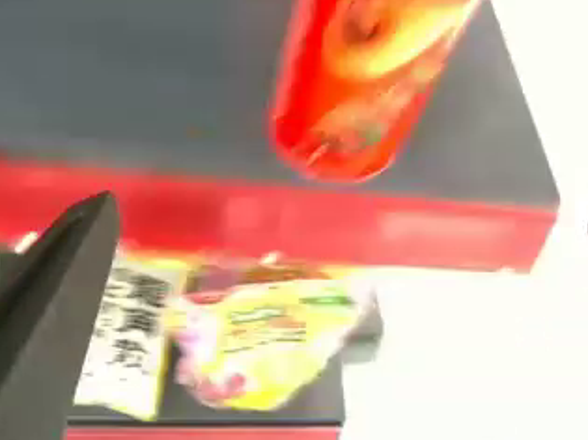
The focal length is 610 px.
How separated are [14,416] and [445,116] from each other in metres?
0.287

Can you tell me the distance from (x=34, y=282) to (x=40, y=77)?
8.60 inches

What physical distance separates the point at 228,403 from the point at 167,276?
0.161 meters

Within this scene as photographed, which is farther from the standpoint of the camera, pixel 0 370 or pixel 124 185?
pixel 124 185

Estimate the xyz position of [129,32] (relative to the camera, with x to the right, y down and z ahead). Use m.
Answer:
(-0.083, -0.096, 0.321)

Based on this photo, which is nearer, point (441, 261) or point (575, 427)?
point (441, 261)

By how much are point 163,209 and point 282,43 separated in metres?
0.121

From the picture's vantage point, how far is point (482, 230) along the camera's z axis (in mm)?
310

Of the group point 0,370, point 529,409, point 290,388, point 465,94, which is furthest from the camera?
point 529,409

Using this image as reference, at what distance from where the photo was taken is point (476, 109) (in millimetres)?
341

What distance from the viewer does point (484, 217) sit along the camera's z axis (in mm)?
306

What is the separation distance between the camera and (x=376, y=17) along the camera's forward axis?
220 millimetres

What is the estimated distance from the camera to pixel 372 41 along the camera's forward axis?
22.7 centimetres

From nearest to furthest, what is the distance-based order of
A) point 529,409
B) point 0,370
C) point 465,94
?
point 0,370, point 465,94, point 529,409

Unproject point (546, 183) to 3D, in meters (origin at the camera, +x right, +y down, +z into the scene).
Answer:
(0.132, -0.018, 0.319)

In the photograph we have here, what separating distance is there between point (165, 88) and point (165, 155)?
0.043 metres

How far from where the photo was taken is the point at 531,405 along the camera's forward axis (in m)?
1.344

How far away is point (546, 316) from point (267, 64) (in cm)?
133.4

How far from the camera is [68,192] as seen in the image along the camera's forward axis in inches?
10.65

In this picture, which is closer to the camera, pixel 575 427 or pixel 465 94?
pixel 465 94

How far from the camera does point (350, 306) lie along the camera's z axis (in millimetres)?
550

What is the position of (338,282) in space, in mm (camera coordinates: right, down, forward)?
(41, 56, 535)

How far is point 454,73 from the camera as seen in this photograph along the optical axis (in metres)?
0.354
